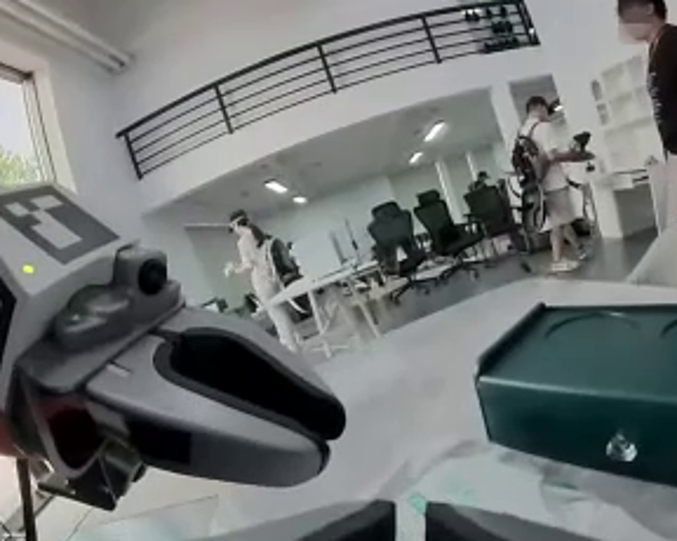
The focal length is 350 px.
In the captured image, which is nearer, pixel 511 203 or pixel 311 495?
pixel 311 495

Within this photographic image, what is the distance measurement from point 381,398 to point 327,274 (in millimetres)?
1900

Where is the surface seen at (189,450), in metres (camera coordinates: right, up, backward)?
(-0.070, -0.077, -0.144)

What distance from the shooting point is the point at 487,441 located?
0.847 ft

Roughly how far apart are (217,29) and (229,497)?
6187mm

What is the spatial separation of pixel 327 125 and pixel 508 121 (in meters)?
2.605

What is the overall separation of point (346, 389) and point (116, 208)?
16.961 feet

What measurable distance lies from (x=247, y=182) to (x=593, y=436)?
19.921 ft

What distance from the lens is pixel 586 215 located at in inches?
158.05

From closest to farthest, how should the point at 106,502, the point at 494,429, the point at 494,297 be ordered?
the point at 106,502
the point at 494,429
the point at 494,297

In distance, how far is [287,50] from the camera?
486.9 cm

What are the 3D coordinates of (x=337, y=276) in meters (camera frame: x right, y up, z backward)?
(-0.009, -0.035, -2.235)

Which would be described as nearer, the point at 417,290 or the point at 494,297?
the point at 494,297

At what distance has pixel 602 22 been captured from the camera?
9.875 feet

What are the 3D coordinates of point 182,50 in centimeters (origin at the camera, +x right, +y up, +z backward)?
(-242.3, 331.4, -496.4)

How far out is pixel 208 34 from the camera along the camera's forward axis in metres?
4.902

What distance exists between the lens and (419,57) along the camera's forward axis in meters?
4.783

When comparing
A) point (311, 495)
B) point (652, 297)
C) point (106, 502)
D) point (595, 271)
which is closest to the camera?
point (106, 502)

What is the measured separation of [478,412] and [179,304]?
0.998 ft

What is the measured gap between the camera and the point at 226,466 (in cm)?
14.3

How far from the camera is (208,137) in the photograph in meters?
5.108

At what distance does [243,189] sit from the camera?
6.058 m

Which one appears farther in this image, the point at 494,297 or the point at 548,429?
the point at 494,297
